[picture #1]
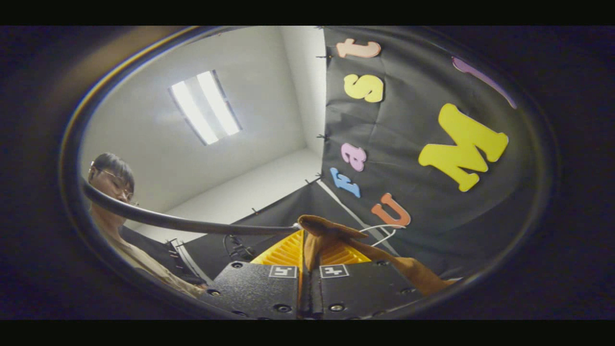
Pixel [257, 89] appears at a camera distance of 121.3 cm.
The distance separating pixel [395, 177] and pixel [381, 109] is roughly 40.1 cm.
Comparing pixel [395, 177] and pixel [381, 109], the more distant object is pixel [395, 177].
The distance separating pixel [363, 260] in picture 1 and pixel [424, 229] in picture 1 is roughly 92.2 cm.
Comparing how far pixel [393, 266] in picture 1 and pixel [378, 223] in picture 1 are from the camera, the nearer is pixel [393, 266] in picture 1.
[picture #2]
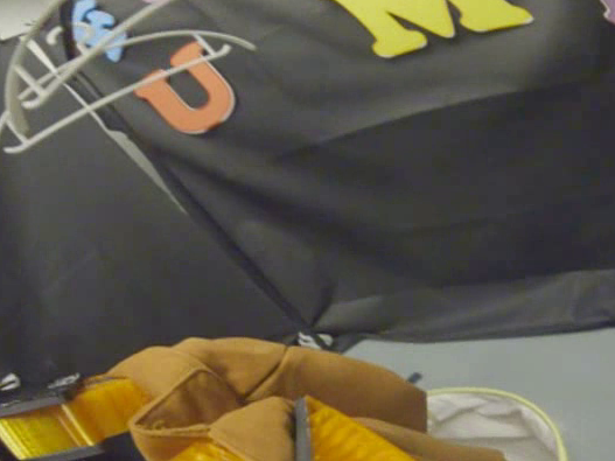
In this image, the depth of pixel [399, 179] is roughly 100.8 cm.
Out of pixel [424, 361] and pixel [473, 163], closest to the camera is pixel [473, 163].
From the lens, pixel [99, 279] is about 107.8 cm away.
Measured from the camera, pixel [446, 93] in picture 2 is 76.3 cm away.
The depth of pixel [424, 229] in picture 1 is 66.4 cm.
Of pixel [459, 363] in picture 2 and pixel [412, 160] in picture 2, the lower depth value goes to pixel [412, 160] in picture 2.
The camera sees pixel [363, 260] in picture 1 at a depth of 8.3 cm.
